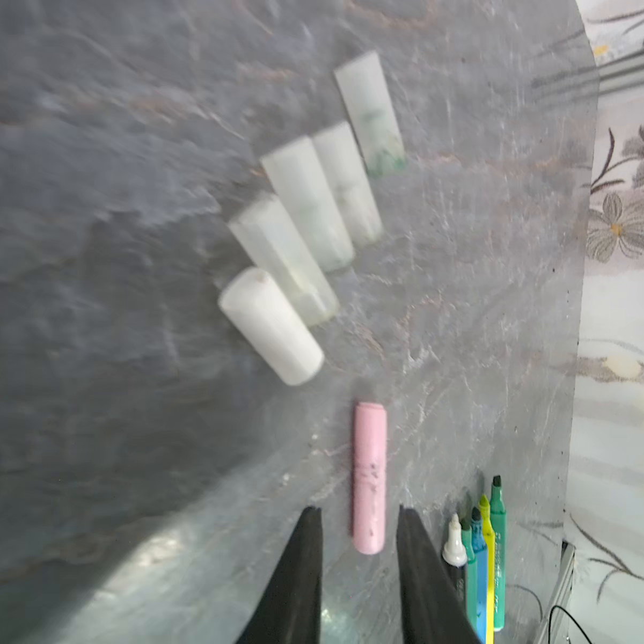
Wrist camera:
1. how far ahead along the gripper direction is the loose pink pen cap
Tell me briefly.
The axial distance from the jaws to the loose pink pen cap is 0.043 meters.
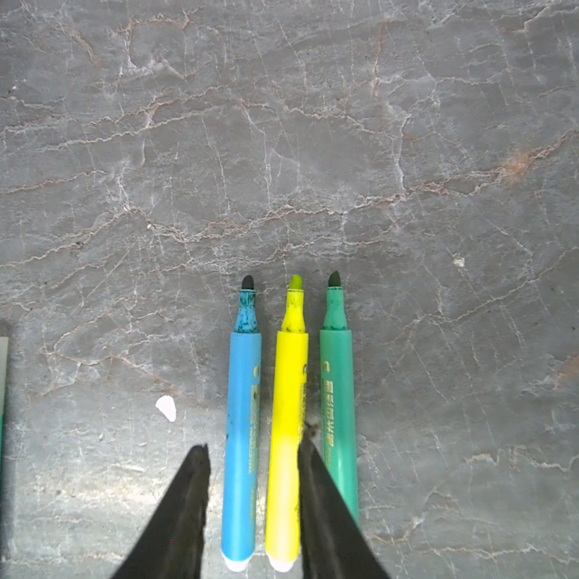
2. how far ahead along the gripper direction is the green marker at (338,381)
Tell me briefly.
The axial distance from the jaws to the green marker at (338,381) is 0.052 meters.
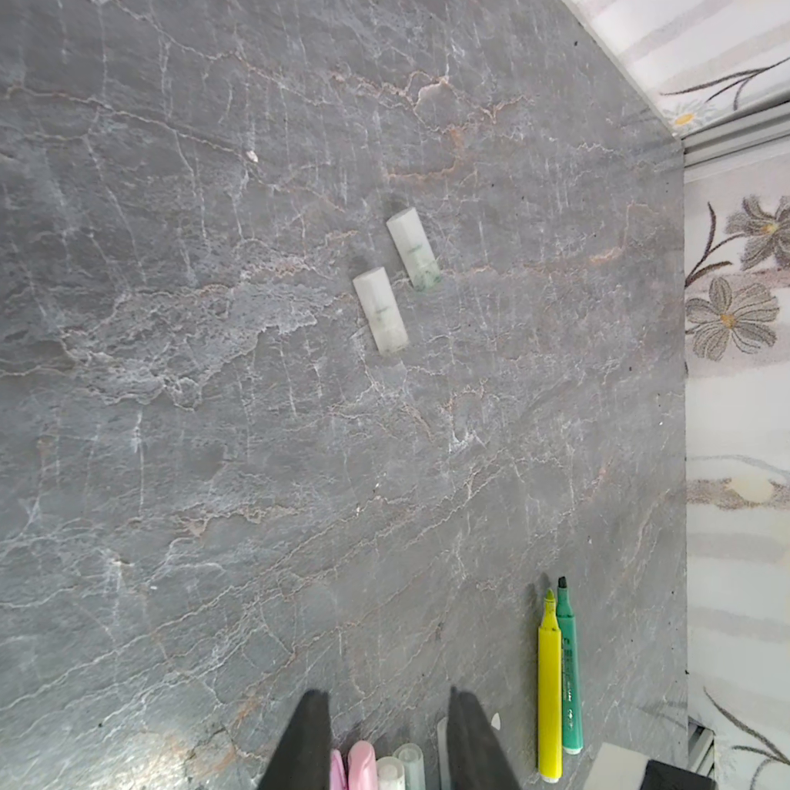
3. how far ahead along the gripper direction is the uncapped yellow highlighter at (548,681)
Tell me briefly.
The axial distance from the jaws to the uncapped yellow highlighter at (548,681) is 0.177 meters.
